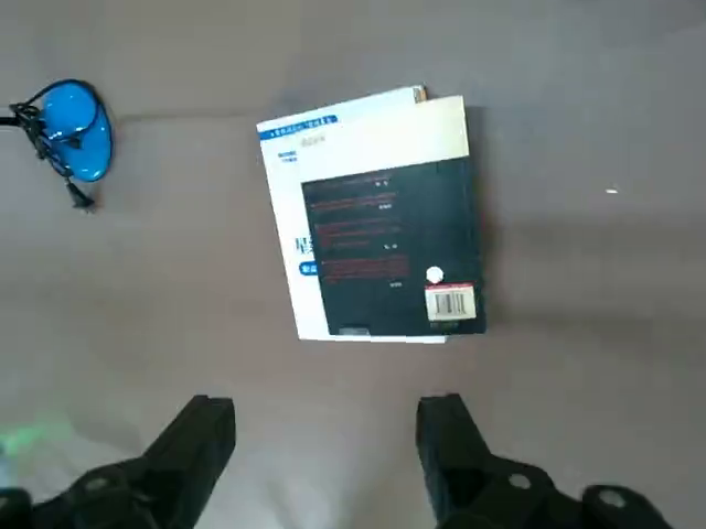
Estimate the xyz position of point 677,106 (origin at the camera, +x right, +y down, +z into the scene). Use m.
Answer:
(0.250, -0.127, 0.329)

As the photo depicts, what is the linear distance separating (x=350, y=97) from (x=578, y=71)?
8.26 inches

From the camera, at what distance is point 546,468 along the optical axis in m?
0.448

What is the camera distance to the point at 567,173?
372 mm

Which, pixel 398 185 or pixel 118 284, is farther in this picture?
pixel 118 284

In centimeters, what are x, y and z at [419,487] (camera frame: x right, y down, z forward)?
(7.8, 27.0, 52.2)

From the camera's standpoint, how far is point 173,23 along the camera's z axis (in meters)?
0.507

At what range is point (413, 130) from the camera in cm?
36.4

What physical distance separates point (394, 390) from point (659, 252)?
0.301m

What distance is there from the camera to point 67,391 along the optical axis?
820mm

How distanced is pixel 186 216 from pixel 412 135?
349mm

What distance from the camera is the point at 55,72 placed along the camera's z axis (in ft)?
2.014

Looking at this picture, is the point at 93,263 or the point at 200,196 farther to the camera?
the point at 93,263

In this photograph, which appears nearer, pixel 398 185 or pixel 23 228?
pixel 398 185

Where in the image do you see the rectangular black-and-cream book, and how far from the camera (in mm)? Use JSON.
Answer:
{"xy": [386, 241], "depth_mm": 397}

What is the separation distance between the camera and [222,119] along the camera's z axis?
0.511 meters

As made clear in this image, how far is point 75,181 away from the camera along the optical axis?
655 mm

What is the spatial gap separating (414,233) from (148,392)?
0.569 meters
